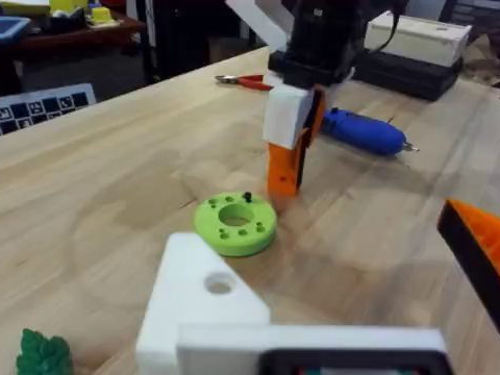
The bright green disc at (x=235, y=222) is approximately 8.5 cm in width.
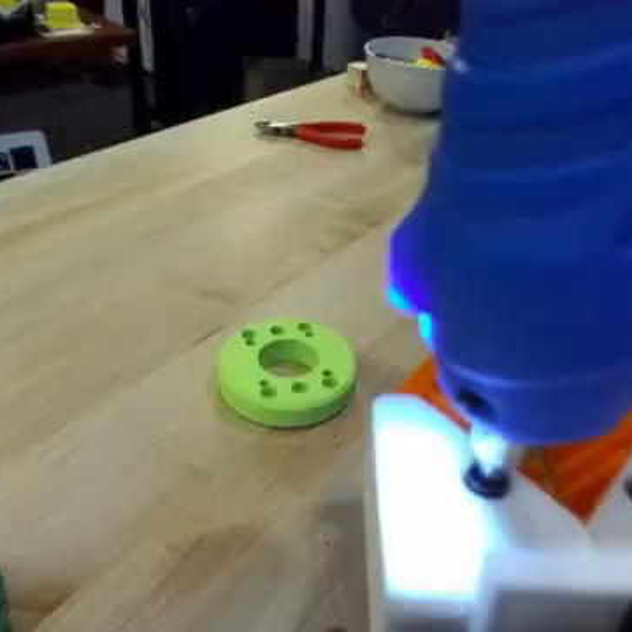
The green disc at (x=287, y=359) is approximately 8.5 cm in width.
